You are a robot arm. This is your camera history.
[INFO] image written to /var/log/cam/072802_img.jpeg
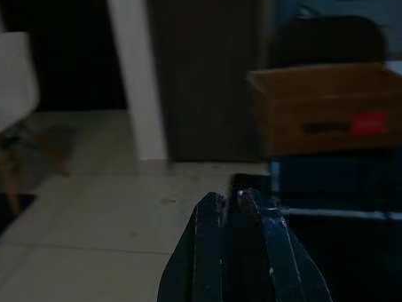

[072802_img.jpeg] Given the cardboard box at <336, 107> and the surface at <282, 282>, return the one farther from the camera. cardboard box at <336, 107>
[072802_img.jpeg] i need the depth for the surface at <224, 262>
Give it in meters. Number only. 0.071
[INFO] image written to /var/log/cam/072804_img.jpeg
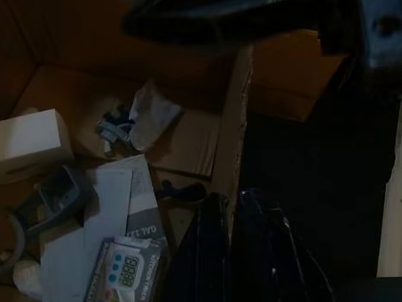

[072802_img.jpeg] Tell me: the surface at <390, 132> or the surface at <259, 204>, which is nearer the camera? surface at <259, 204>
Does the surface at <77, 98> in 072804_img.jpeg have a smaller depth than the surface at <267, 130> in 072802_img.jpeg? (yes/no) yes
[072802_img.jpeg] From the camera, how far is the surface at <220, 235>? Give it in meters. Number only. 0.076
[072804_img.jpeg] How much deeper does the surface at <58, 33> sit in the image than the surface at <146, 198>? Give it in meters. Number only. 0.052
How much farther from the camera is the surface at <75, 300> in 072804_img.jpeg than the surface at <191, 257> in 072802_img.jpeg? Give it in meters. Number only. 0.208
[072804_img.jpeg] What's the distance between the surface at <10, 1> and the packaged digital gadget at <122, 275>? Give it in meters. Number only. 0.280
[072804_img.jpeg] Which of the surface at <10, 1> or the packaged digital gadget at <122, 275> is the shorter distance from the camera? packaged digital gadget at <122, 275>
